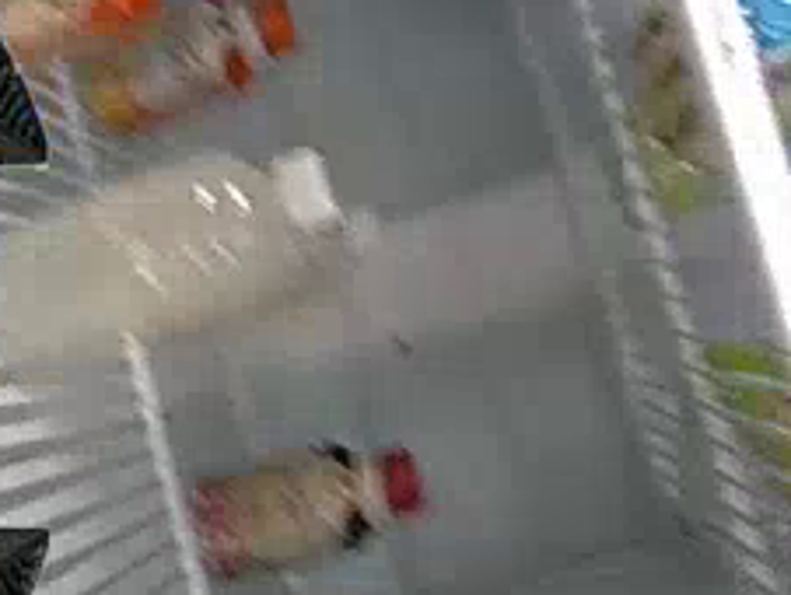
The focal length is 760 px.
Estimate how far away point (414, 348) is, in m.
0.576
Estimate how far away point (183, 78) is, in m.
0.446
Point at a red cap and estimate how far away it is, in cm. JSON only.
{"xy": [397, 460], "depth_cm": 41.8}
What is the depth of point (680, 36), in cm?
21.6
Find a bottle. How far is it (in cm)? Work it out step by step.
Location: (204, 61)
Endpoints: (103, 123), (284, 4)
Size in pixels = √((284 − 103)² + (123 − 4)²) = 217 px
Physical size ≈ 13.0 cm
Distance = focal length × physical size ÷ size in pixels = 760 × 13.0 ÷ 217 = 45.5 cm
